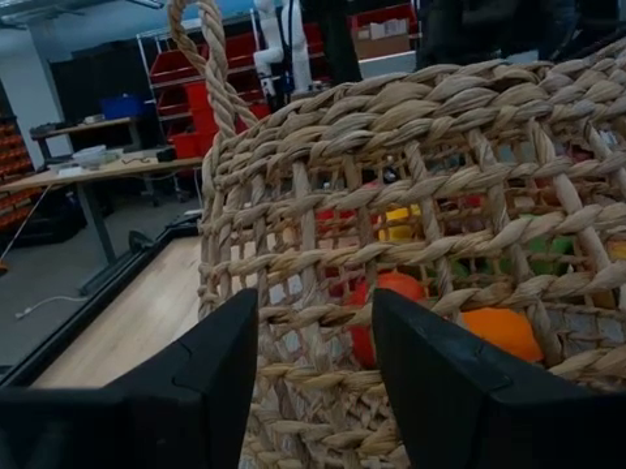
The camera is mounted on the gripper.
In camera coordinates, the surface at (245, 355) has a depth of 8.5 centimeters.
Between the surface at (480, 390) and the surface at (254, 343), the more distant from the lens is the surface at (254, 343).
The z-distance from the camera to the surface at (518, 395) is 5.9 centimeters.
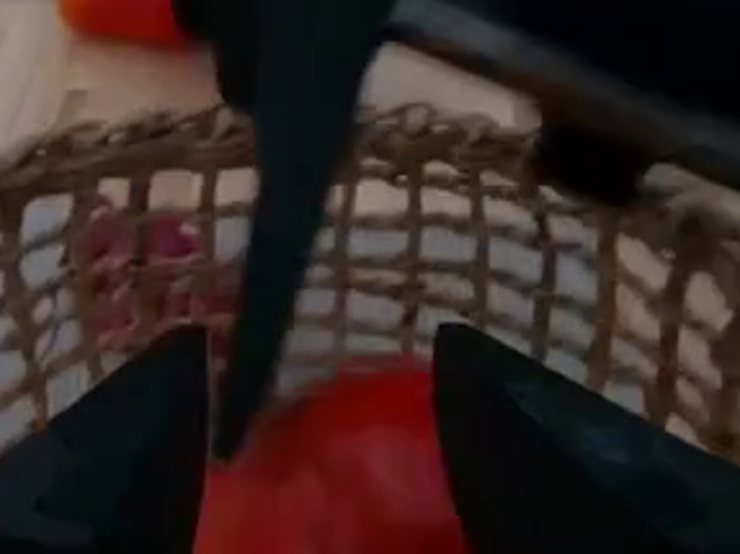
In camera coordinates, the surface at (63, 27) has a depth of 55.4 centimeters.
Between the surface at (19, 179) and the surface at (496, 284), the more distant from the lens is the surface at (496, 284).
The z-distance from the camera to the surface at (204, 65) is 53.8 centimeters.
